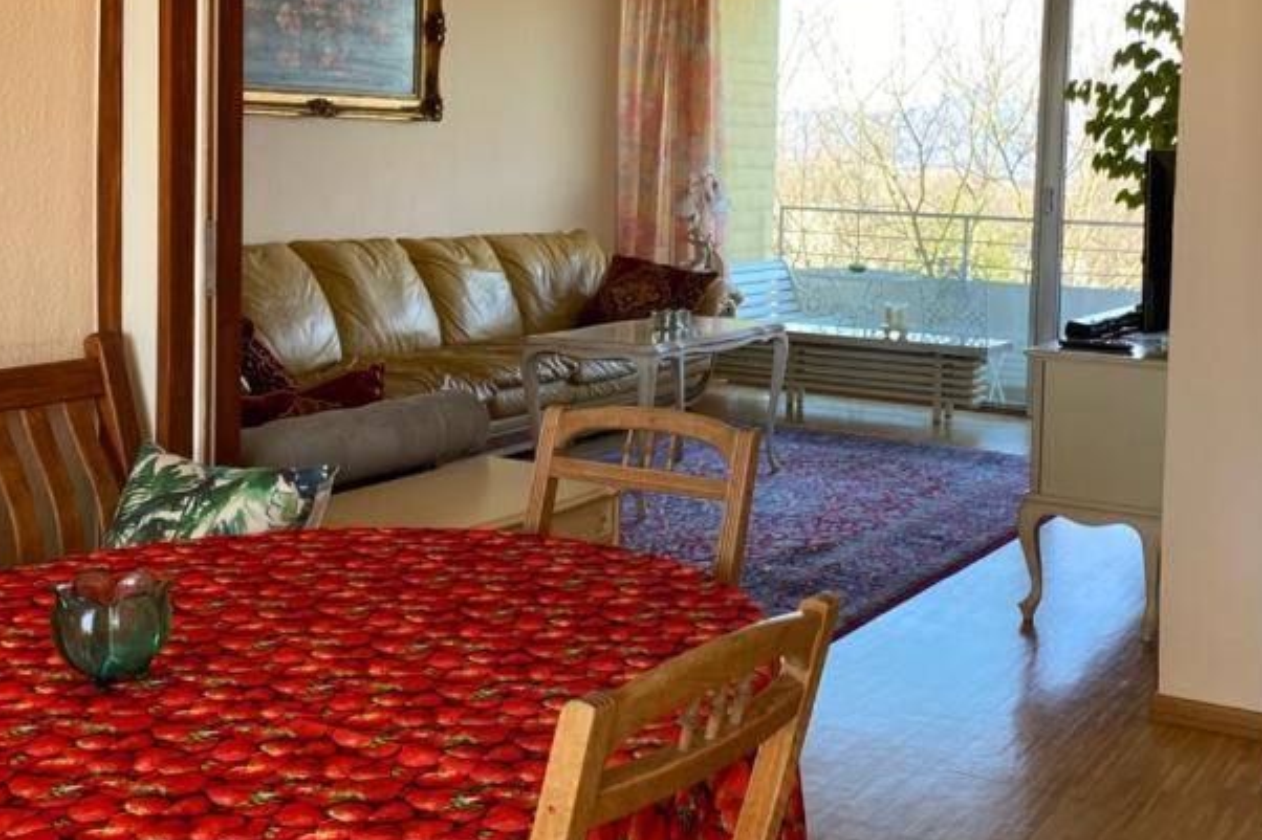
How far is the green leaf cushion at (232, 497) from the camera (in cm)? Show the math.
Opposite edges: (117, 500), (332, 481)
Actual size ≈ 34.0 cm
Apparent size = √((332 - 117)² + (500 - 481)²) = 216 px
Focal length ≈ 1650 px
Depth = focal length × actual size / apparent size = 1650 × 34.0 / 216 = 259.7 cm
